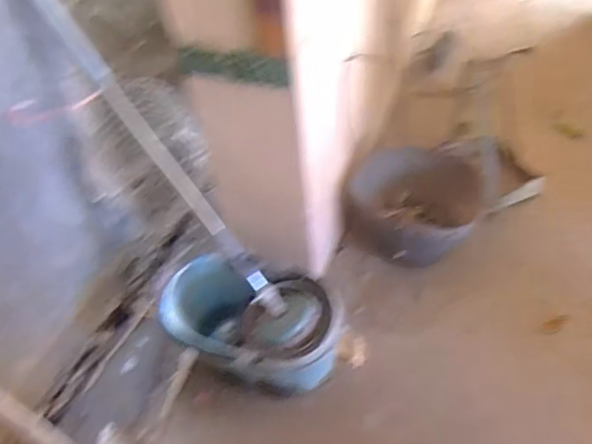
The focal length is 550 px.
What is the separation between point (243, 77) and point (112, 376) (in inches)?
35.14

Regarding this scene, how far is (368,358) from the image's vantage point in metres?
1.360

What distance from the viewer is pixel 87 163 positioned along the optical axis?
129.8 centimetres

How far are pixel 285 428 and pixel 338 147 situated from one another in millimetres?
682

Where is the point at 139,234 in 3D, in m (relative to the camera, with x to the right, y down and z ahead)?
(-0.442, 0.034, 1.559)

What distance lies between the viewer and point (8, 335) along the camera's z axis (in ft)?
3.929

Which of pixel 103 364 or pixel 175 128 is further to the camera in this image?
pixel 103 364

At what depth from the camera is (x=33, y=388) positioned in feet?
4.309

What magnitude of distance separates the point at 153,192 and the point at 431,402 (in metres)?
0.926

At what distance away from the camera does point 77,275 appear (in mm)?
1370

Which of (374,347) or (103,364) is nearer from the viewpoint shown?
(374,347)

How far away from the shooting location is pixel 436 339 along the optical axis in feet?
4.461

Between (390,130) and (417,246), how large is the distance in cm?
41.5

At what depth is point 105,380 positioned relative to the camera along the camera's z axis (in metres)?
1.455

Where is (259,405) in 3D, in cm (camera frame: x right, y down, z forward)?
(-8.9, 44.6, 134.4)

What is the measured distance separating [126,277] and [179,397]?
0.382 m

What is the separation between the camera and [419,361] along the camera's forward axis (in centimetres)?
132.8

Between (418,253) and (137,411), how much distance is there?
840 millimetres

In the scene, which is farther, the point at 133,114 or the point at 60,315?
the point at 60,315

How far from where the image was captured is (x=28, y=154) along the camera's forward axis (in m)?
1.131

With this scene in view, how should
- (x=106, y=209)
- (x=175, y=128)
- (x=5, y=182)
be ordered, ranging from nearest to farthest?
(x=5, y=182)
(x=175, y=128)
(x=106, y=209)

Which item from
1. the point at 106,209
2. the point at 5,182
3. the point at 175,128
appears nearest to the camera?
the point at 5,182

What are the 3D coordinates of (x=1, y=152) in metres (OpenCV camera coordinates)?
(-0.568, -0.135, 1.069)
